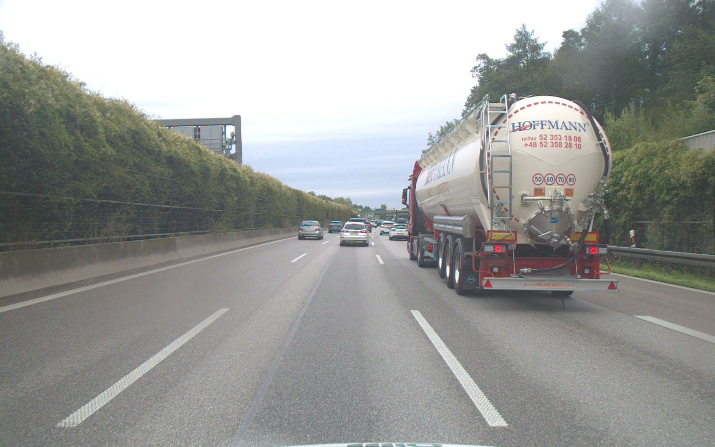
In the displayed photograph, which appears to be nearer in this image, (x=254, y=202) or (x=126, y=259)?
(x=126, y=259)

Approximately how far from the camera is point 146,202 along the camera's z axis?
20.3 metres

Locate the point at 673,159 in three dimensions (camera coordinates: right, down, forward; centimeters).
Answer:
(1059, -196, 2053)

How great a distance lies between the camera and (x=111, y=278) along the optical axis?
15111 millimetres

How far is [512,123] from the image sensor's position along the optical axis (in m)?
9.94

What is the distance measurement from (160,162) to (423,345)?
16.8 meters

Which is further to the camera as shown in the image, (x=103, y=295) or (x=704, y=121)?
(x=704, y=121)

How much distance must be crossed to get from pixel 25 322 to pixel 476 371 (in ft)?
21.7

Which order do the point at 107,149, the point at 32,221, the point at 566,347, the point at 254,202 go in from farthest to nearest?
the point at 254,202 → the point at 107,149 → the point at 32,221 → the point at 566,347

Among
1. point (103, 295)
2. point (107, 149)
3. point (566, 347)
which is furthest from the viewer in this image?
point (107, 149)

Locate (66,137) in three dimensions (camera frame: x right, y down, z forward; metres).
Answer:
(-6.76, -1.79, 13.66)

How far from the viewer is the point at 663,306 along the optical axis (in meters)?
11.5

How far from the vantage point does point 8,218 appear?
12431 mm

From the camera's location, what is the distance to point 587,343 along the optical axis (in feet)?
25.7

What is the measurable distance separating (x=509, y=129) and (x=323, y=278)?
7.91 m

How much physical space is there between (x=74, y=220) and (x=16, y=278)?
397 centimetres

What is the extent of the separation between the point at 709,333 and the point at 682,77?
1649 inches

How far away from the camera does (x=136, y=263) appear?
17310 mm

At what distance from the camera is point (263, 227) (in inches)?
1727

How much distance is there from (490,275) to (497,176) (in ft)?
5.21

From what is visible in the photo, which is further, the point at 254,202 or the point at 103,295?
the point at 254,202

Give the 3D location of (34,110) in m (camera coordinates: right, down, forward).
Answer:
(-6.68, -2.11, 12.20)

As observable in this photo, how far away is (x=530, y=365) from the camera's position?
21.6 feet
